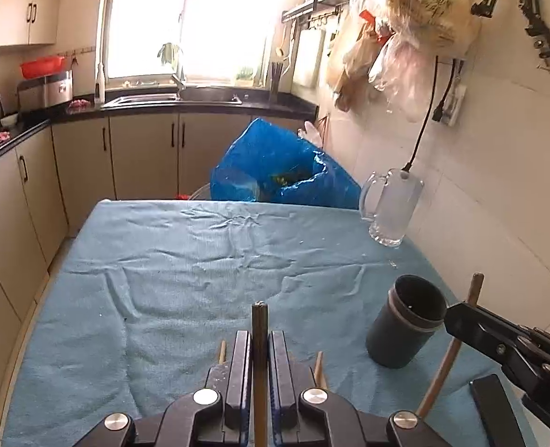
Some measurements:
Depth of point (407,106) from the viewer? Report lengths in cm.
70 cm
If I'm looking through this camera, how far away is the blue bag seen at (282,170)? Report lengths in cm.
92 cm
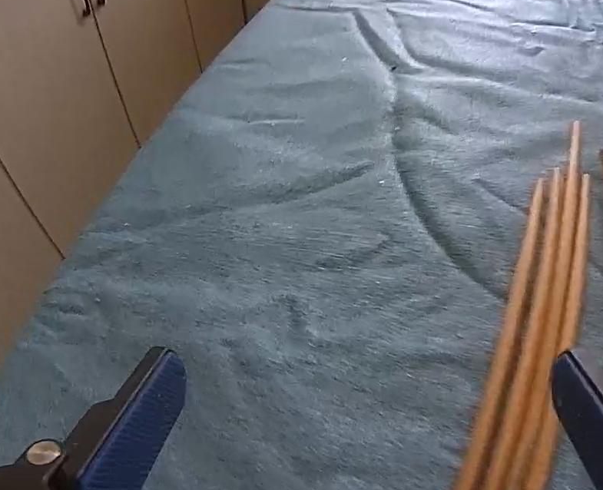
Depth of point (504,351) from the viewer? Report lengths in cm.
17 cm
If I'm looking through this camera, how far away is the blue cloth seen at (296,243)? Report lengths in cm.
22 cm
